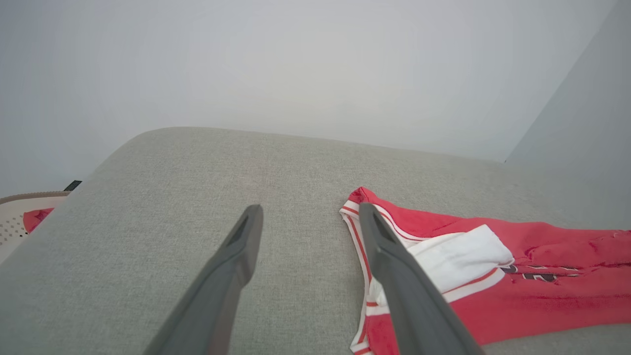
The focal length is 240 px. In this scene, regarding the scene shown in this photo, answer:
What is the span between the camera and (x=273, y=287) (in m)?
0.225

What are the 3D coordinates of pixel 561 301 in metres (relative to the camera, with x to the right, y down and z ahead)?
(0.255, 0.137, 0.233)

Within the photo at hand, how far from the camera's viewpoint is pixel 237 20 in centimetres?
49.3

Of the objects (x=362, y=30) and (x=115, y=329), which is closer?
(x=115, y=329)

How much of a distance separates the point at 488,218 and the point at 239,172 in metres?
0.336

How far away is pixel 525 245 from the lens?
275mm

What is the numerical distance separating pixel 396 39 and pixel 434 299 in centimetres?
59.8

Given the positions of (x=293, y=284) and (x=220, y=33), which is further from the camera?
(x=220, y=33)

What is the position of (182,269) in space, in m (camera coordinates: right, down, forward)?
(-0.128, 0.096, 0.230)

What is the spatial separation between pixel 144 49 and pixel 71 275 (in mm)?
483

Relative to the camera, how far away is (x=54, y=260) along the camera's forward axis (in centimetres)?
22.9

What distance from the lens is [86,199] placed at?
11.57 inches

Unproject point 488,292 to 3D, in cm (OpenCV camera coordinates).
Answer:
(17.2, 12.2, 23.3)

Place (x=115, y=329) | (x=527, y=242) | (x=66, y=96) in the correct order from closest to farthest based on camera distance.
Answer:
(x=115, y=329)
(x=527, y=242)
(x=66, y=96)

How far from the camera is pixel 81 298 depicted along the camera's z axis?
8.03 inches

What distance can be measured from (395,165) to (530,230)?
185mm

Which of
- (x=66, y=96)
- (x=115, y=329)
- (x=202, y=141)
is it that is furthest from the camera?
(x=66, y=96)

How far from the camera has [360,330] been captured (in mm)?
205

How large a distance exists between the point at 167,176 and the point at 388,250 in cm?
34.0

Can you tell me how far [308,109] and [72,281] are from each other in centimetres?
53.3

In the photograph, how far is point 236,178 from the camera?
0.329 metres

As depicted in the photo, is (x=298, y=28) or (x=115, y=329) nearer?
(x=115, y=329)

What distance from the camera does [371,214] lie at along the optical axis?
0.091m
